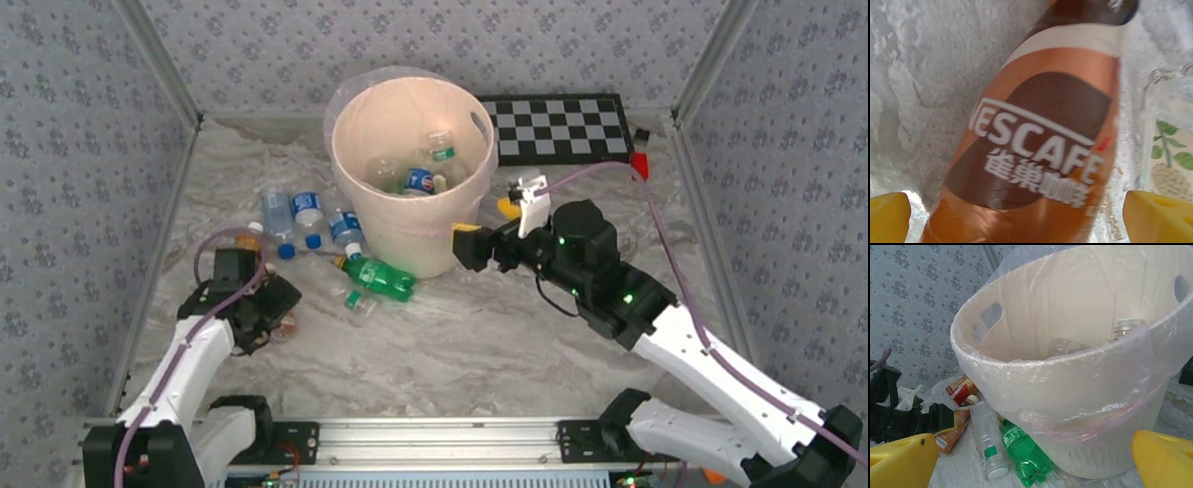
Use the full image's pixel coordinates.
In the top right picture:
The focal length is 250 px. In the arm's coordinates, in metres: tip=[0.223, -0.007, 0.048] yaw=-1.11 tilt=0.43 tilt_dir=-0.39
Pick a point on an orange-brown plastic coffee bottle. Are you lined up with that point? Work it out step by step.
Orange-brown plastic coffee bottle: pixel (1050, 132)
Where the gripper would land: (1015, 205)
Offset right in the picture ≈ 0.003 m
Offset up in the picture ≈ 0.033 m
Picture right, in the arm's axes = (cos(yaw), sin(yaw)) = (cos(-1.11), sin(-1.11)) = (0.445, -0.896)
Picture up, in the arm's axes = (-sin(yaw), cos(yaw)) = (0.896, 0.445)
Move = offset right · picture right + offset up · picture up = 0.003 · (0.445, -0.896) + 0.033 · (0.896, 0.445) = (0.031, 0.012) m
New position = tip + move = (0.223, -0.007) + (0.031, 0.012) = (0.254, 0.005) m
Distance to move = √(0.031² + 0.012²) = 0.033 m
Lined up (within 0.02 m)? 0.033 ≥ 0.02, so no
